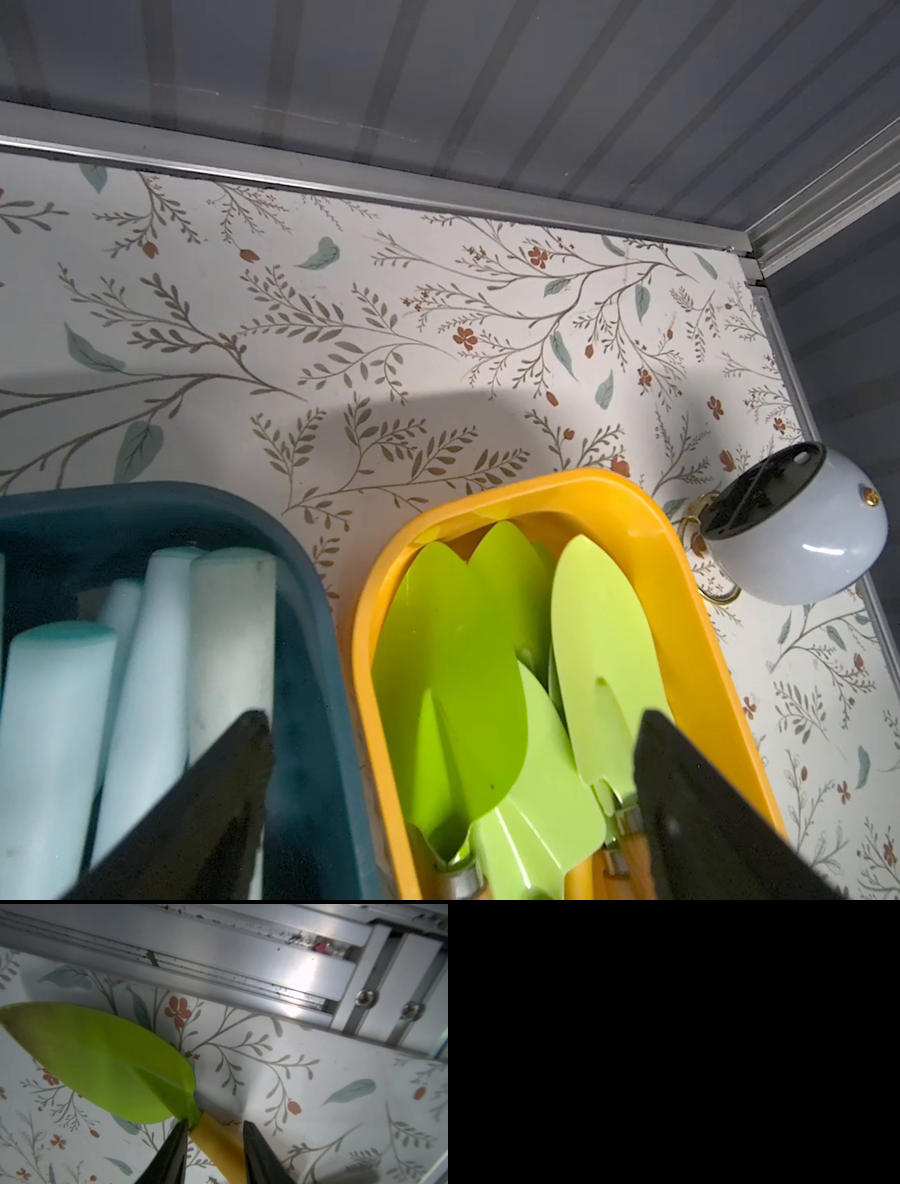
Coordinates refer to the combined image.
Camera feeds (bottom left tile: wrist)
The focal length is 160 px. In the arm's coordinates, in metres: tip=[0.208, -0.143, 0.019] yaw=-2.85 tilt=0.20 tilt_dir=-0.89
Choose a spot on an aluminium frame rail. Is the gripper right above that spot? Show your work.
Aluminium frame rail: at (218, 959)
Going straight down, the gripper lands at: (219, 1114)
Offset right in the picture ~ -0.002 m
Offset up in the picture ~ 0.093 m
Picture right, in the arm's axes = (cos(yaw), sin(yaw)) = (cos(-2.85), sin(-2.85)) = (-0.958, -0.287)
Picture up, in the arm's axes = (-sin(yaw), cos(yaw)) = (0.287, -0.958)
Move = offset right * picture right + offset up * picture up = -0.002 * (-0.958, -0.287) + 0.093 * (0.287, -0.958) = (0.029, -0.089) m
Target = tip + move = (0.208, -0.143) + (0.029, -0.089) = (0.237, -0.232) m
Distance to move = sqrt(0.029**2 + (-0.089)**2) = 0.094 m
Lined up (within 0.02 m)? 0.094 >= 0.02, so no
